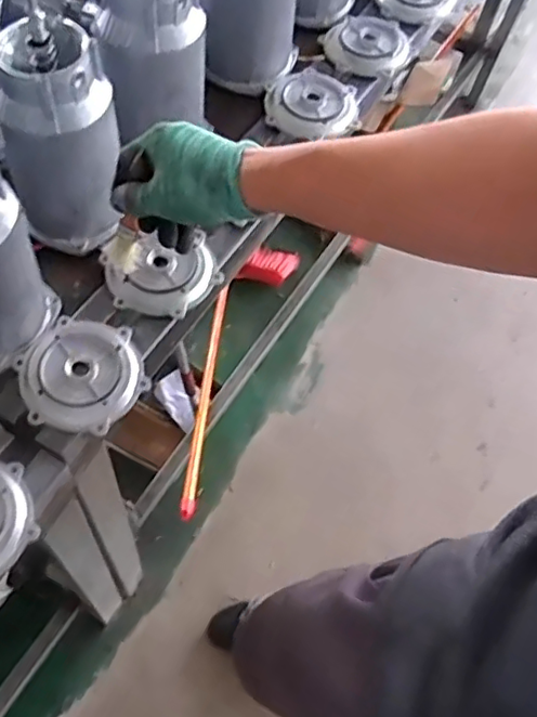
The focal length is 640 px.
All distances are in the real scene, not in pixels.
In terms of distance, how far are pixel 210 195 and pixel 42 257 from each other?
334 mm

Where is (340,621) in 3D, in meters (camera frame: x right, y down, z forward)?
(0.061, 0.235, 0.565)

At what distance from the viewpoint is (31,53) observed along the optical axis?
613 mm

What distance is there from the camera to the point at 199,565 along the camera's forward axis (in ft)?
4.451

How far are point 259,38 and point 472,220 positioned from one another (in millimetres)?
595

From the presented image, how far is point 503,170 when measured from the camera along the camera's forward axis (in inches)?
16.23

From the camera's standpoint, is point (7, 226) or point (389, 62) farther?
point (389, 62)

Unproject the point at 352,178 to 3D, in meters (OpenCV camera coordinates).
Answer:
(0.054, -0.122, 0.457)

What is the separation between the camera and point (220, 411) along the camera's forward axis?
4.573 ft

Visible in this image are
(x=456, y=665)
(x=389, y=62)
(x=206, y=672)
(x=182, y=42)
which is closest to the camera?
(x=456, y=665)

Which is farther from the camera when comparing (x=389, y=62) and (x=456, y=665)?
(x=389, y=62)

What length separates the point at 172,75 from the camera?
29.68 inches

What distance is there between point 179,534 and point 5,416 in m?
0.806

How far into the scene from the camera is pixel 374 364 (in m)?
1.661

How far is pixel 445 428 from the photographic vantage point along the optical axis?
1614 mm

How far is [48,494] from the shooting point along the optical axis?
0.621 metres

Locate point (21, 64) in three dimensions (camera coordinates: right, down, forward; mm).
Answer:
(-243, -282, 617)

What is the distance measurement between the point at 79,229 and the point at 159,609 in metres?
0.868

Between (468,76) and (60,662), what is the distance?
6.865 feet

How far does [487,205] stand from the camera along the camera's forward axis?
1.376 feet

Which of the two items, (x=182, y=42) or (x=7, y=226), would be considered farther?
(x=182, y=42)

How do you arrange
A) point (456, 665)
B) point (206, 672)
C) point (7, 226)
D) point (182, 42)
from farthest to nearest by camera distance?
point (206, 672) > point (182, 42) > point (7, 226) > point (456, 665)

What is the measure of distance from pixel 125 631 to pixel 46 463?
796 millimetres
